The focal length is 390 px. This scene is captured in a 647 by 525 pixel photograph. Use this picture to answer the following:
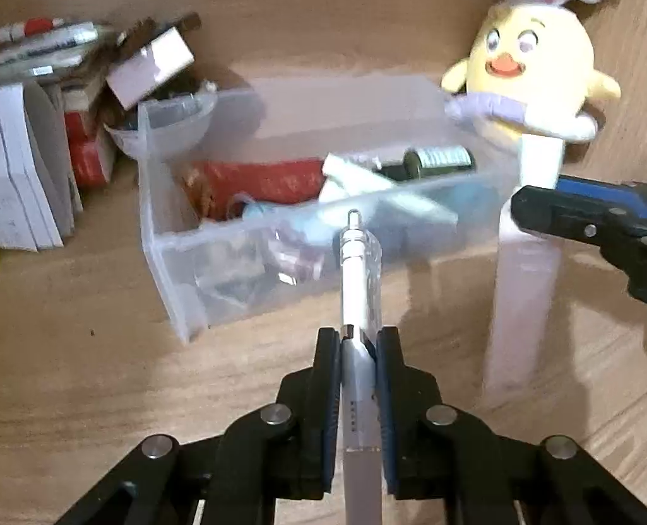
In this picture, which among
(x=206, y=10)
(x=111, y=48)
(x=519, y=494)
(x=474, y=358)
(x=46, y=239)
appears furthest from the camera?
(x=206, y=10)

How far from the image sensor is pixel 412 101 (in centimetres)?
34.9

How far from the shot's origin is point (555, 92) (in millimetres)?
304

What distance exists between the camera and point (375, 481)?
10.6cm

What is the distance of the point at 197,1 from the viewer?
0.972ft

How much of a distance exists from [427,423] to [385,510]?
11.1 cm

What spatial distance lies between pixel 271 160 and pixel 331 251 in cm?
15.7

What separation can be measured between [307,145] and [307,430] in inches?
11.69

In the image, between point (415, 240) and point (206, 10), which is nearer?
point (415, 240)

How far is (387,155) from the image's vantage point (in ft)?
1.20

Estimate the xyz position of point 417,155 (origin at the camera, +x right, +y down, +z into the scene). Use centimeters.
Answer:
(7.2, -8.3, 28.4)

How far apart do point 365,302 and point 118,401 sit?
0.492ft

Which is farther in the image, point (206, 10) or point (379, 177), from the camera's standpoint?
point (206, 10)

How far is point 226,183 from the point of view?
10.59 inches

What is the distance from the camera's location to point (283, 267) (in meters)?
0.21

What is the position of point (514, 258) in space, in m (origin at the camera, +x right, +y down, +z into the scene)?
(0.084, -0.001, 0.157)

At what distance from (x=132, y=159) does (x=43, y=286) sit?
16.0cm

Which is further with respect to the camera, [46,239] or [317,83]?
[317,83]

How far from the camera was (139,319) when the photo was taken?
0.725 ft

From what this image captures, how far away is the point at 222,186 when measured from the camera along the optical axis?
26.5 cm

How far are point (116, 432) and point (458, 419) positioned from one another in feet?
0.58

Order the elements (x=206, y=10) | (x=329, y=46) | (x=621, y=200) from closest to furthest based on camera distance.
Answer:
(x=621, y=200), (x=206, y=10), (x=329, y=46)

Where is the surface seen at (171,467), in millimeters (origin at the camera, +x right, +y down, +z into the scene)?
(-31, 41, 66)
